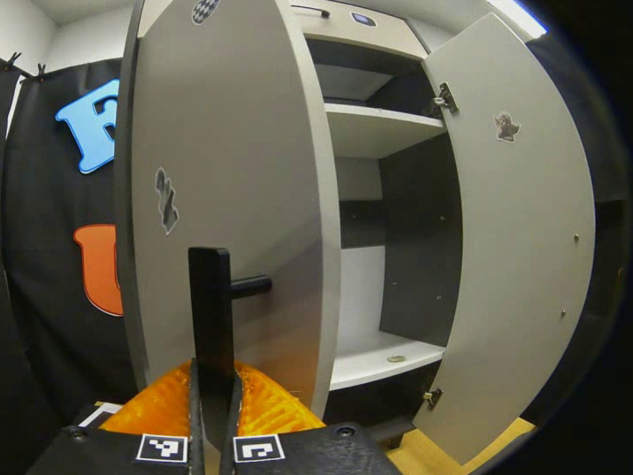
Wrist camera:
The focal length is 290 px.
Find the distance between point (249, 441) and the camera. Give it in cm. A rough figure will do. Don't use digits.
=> seven centimetres
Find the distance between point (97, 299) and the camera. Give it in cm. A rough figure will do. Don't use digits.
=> fifty-seven centimetres
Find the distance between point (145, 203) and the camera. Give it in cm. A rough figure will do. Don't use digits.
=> twenty-two centimetres
